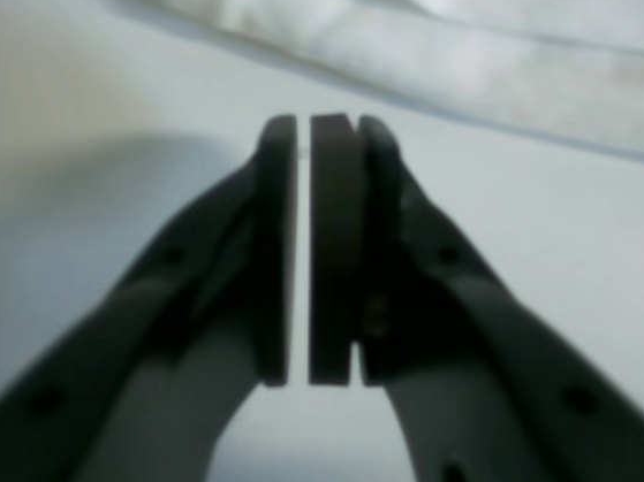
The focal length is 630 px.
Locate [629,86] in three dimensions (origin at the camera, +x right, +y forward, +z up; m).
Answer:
(0.068, 0.136, 0.034)

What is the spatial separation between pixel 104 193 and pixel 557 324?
0.337 feet

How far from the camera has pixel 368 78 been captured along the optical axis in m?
0.138

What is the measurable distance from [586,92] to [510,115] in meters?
0.018

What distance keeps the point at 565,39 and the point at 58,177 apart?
11.8cm

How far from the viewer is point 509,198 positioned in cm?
13.5

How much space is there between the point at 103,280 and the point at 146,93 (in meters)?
0.043

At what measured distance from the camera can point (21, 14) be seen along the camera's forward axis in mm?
144

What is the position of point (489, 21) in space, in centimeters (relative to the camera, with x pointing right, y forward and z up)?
(3.8, 13.7, 5.0)

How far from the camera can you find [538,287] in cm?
13.5

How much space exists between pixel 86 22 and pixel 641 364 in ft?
0.474

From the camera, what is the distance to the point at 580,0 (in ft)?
0.449

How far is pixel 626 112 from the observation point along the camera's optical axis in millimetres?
136

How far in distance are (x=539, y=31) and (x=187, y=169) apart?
85mm

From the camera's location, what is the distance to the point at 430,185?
136 mm

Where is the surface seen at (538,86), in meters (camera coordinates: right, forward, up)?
(0.048, 0.136, 0.034)

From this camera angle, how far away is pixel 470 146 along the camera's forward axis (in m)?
0.136

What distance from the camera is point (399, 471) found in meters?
0.133
